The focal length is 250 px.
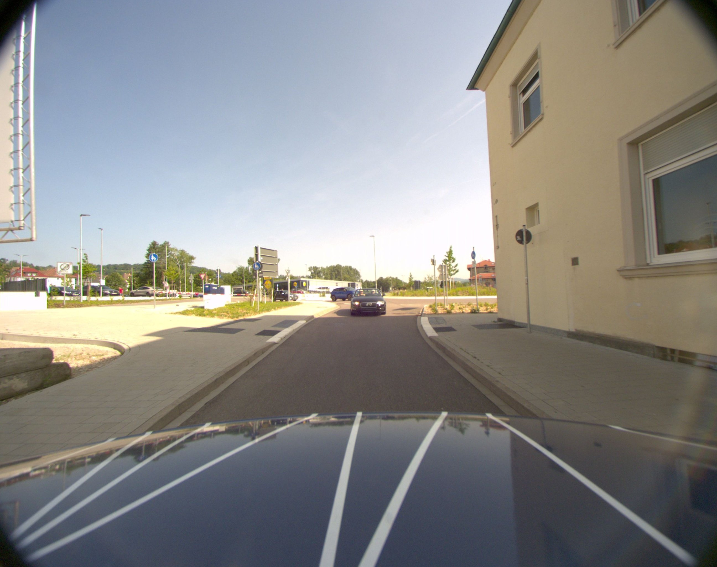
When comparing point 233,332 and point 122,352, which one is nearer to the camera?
point 122,352

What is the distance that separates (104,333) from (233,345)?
4007 millimetres

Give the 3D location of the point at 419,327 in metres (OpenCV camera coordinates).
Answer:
(2.27, 1.58, 9.56)

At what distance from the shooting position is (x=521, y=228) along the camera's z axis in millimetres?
7189

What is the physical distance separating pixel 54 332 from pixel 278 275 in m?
19.9

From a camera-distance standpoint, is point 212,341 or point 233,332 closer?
point 212,341

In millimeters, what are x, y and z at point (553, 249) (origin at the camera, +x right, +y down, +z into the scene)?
(4606, -873, 5990)

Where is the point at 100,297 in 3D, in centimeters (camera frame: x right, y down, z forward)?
(-2858, 125, 2770)

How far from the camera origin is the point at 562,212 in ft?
18.7

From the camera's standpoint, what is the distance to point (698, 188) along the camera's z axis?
549 cm

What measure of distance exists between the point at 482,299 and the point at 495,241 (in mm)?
15615

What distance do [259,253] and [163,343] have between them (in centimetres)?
1861

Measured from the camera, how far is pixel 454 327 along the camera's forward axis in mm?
8907

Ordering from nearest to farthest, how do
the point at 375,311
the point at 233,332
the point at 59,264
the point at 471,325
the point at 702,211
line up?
1. the point at 702,211
2. the point at 233,332
3. the point at 471,325
4. the point at 375,311
5. the point at 59,264

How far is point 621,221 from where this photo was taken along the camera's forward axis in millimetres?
4452

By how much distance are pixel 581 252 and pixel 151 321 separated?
13.2 meters

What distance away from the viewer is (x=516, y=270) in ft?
24.5

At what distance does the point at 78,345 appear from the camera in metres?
6.13

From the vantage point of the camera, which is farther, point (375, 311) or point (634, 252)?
point (375, 311)

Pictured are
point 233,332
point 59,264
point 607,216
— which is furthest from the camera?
point 59,264

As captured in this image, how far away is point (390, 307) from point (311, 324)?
8311 millimetres

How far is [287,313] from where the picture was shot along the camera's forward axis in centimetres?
1383

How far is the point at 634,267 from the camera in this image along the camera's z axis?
169 inches
